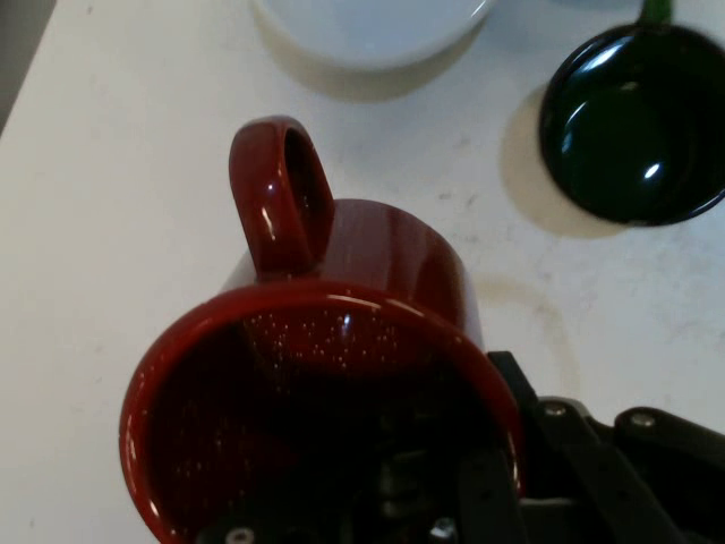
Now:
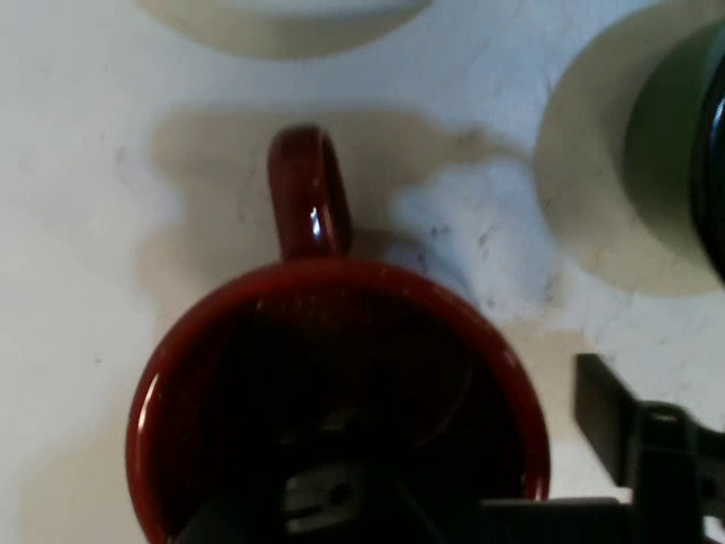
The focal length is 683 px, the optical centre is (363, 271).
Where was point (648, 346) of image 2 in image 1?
[569, 270]
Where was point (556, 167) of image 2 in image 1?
[513, 160]
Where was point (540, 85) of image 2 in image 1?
[503, 114]
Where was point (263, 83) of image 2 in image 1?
[350, 113]
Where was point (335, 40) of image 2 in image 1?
[391, 90]
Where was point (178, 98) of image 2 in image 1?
[304, 121]
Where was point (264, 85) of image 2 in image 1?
[351, 114]
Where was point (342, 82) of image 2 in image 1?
[393, 112]
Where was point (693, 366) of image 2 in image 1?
[598, 284]
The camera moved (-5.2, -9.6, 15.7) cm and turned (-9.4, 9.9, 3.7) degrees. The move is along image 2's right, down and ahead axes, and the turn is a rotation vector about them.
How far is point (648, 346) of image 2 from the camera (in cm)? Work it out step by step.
Same point in image 1: (569, 270)
Lens distortion: small
Without the rotation = (569, 270) rotated by (9.4, -9.9, -3.7) degrees = (443, 149)
Disparity in x = 443 - 648 = -205 px
Pixels from centre = 443 - 363 = 80 px
Depth = (focal length × move right - pixels from centre × move ahead) / disparity = (683 × (-5.2) - 80 × 15.7) / (-205) = (-3551.6 - 1256) / (-205) = -4807.6 / (-205) = 23.5 cm
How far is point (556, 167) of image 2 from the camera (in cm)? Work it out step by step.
Same point in image 1: (513, 160)
Lens distortion: small
Without the rotation = (513, 160) rotated by (9.4, -9.9, -3.7) degrees = (385, 38)
Disparity in x = 385 - 556 = -171 px
Pixels from centre = 385 - 363 = 22 px
Depth = (focal length × move right - pixels from centre × move ahead) / disparity = (683 × (-5.2) - 22 × 15.7) / (-171) = (-3551.6 - 345.4) / (-171) = -3897 / (-171) = 22.8 cm
